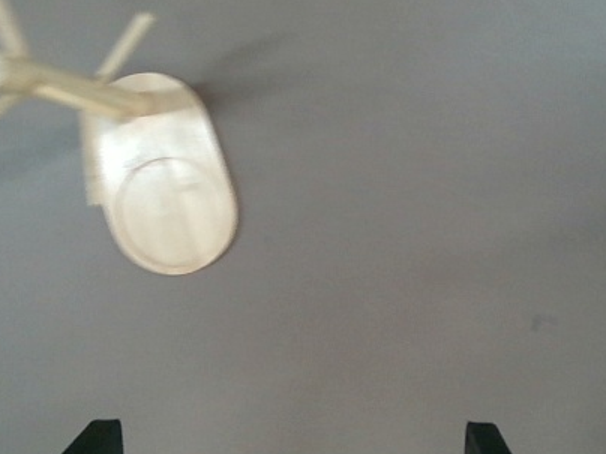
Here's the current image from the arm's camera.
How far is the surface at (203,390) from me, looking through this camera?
Estimated at 25.6 in.
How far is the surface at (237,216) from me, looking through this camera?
Estimated at 24.3 in.
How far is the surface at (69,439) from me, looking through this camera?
Estimated at 26.1 in.
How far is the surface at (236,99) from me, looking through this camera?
Estimated at 23.5 in.
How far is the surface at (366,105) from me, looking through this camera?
Estimated at 23.3 in.
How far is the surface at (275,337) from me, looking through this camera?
Estimated at 25.0 in.
